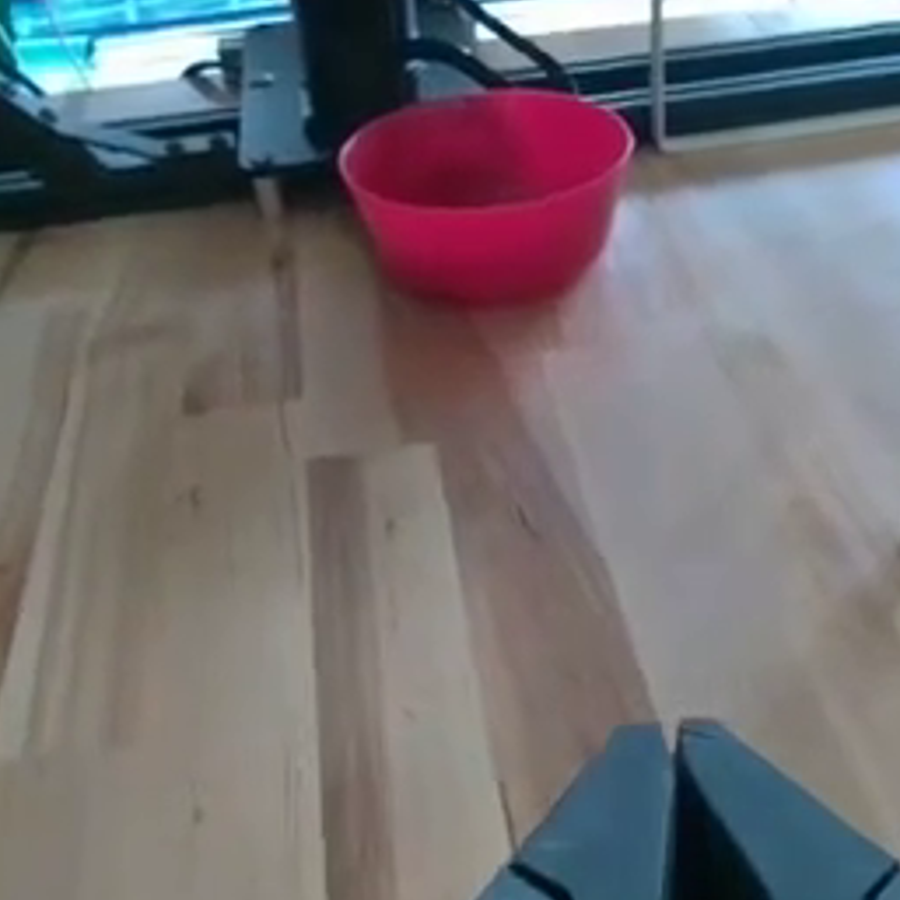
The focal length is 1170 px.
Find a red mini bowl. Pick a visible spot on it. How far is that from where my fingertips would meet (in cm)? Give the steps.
Where the fingertips would meet: at (687, 780), depth ≈ 10.9 cm
Red mini bowl: at (485, 173), depth ≈ 51.6 cm
Ahead = object depth - fingertip depth = 51.6 - 10.9 = 40.7 cm
Right of the fingertips ≈ -5.0 cm
Down from the fingertips ≈ -20.0 cm
Straight-line distance = √(ahead² + right² + down²) = √(40.7² + (-5.0)² + (-20.0)²) = 45.6 cm
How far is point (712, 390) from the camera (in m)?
0.414
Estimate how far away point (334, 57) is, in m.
0.521
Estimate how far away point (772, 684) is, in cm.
31.1
